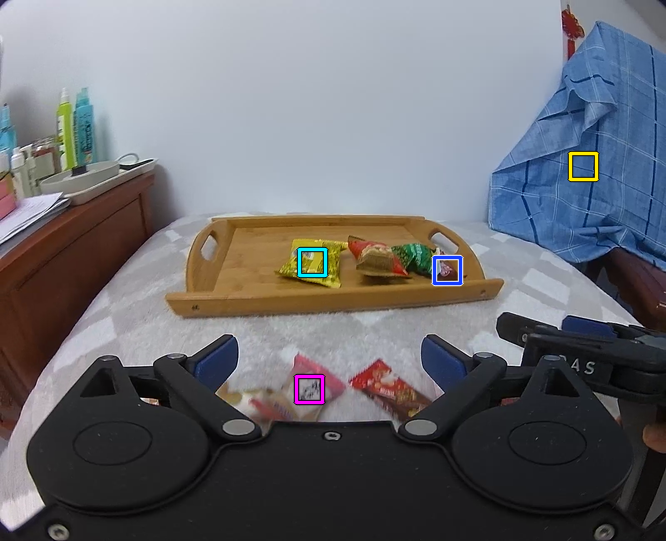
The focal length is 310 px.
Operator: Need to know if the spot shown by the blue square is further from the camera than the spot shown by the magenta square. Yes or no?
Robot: yes
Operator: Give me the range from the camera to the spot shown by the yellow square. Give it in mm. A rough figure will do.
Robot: 589 millimetres
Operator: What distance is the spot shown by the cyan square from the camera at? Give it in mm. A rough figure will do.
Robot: 371 millimetres
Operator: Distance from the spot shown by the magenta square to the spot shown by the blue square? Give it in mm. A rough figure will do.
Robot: 239 millimetres
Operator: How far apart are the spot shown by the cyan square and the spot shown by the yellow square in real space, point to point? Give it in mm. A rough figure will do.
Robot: 761 millimetres
